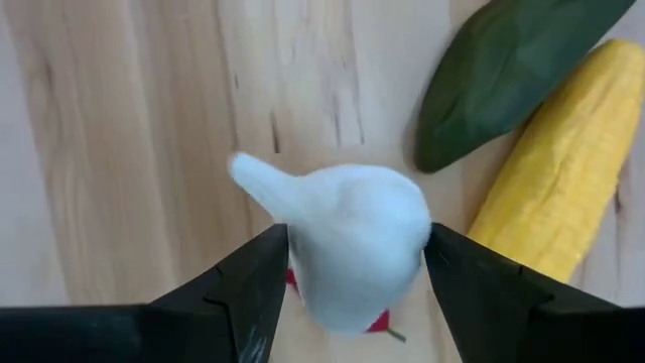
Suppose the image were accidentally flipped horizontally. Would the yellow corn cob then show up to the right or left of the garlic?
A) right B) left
B)
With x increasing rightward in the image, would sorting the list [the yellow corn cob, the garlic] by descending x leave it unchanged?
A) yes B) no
A)
